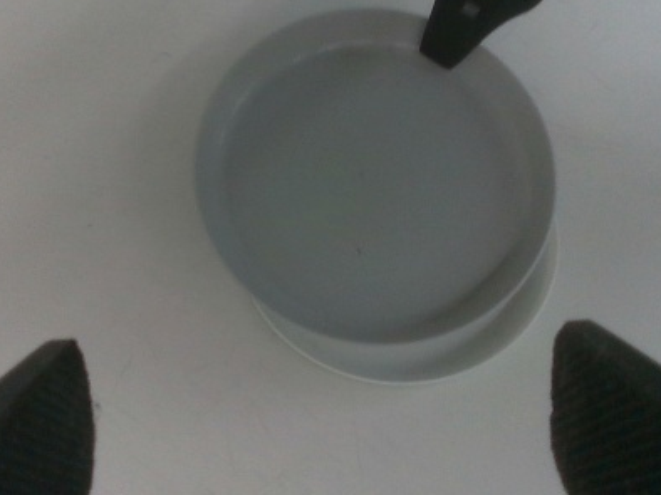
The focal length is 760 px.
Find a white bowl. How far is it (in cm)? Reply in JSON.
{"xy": [437, 369], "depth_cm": 41.7}
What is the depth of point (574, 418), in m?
0.110
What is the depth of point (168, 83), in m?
0.548
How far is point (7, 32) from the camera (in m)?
0.585
